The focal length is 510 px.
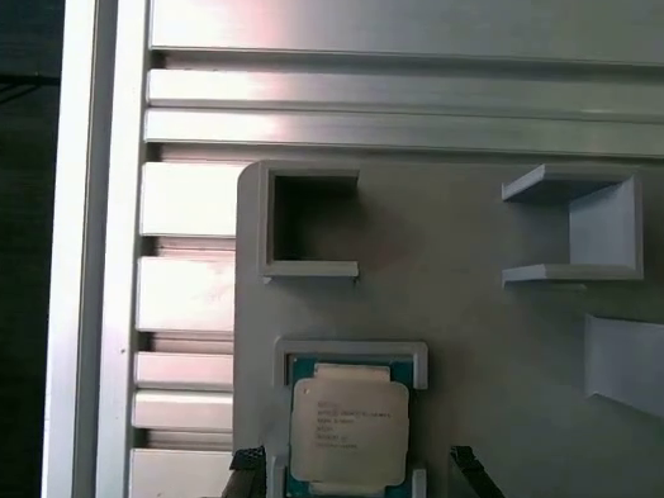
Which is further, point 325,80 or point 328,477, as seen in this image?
point 325,80

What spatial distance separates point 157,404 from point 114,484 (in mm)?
38

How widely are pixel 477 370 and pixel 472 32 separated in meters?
0.142

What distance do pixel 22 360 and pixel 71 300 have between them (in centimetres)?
100.7

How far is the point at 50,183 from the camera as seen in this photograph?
3.512ft

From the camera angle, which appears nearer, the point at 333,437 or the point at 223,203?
the point at 333,437

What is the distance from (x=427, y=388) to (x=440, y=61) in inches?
5.40

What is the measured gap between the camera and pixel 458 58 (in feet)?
0.711

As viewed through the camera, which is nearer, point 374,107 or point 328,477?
point 328,477

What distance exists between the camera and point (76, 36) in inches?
8.49

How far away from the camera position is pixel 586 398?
20.0 cm

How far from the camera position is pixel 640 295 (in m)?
0.204

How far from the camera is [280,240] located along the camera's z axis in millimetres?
182

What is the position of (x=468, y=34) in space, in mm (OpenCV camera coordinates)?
(58, -91, 217)

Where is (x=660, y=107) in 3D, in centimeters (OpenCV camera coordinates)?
(14.0, -6.0, 21.6)

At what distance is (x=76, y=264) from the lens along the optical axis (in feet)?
0.685

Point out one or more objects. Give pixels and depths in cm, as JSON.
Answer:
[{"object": "cpu", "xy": [347, 430], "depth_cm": 18.3}]

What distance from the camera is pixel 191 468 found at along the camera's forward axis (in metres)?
0.203
